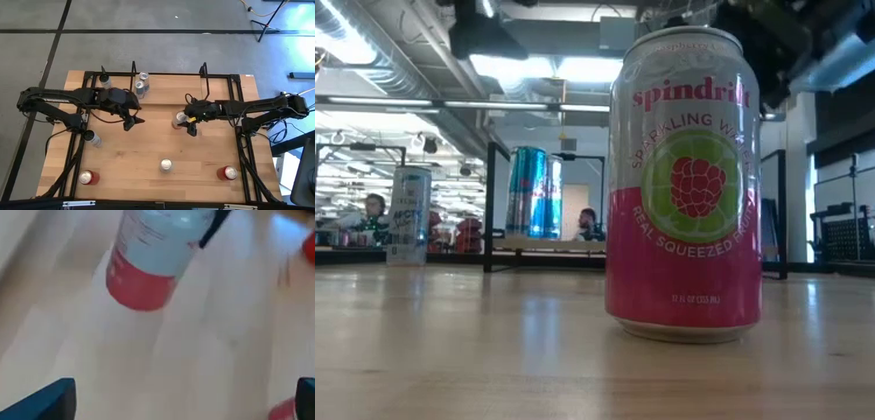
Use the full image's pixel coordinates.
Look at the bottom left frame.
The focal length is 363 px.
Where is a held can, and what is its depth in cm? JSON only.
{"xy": [151, 231], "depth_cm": 26.8}
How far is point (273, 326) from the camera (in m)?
0.468
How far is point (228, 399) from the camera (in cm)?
39.9
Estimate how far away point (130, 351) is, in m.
0.395
